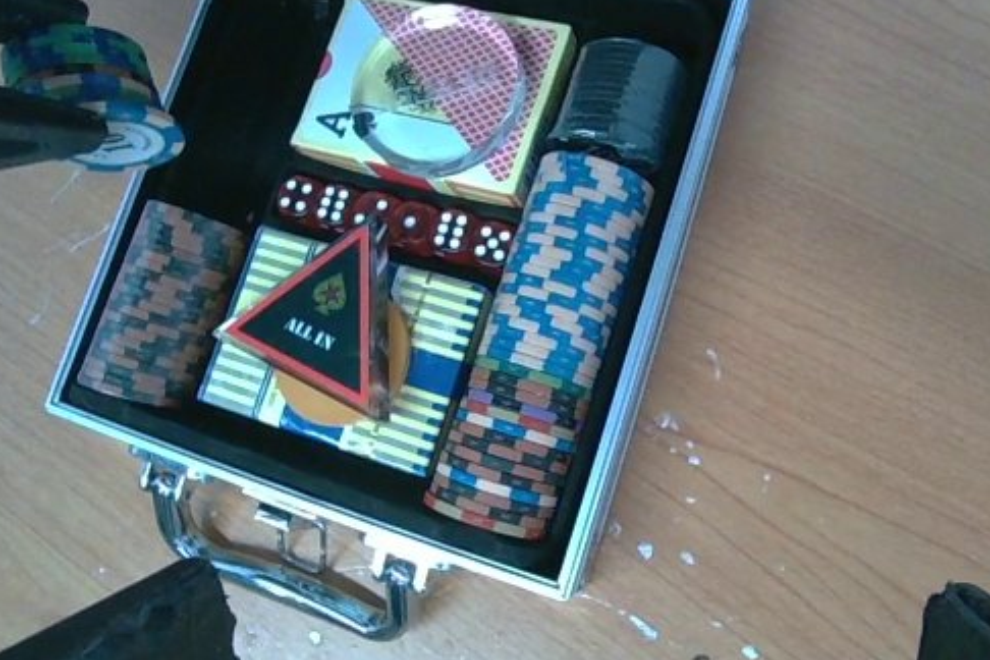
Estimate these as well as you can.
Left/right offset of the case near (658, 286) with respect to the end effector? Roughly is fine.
right 2cm
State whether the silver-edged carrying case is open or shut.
The case is open.
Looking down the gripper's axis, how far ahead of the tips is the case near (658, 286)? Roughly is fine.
approximately 16cm
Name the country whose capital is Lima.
Peru
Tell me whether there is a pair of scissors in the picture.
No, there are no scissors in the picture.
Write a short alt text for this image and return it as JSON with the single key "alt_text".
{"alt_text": "A silver-edged case on a wooden surface, holding poker chips, playing cards, red dice and a triangular All In marker."}
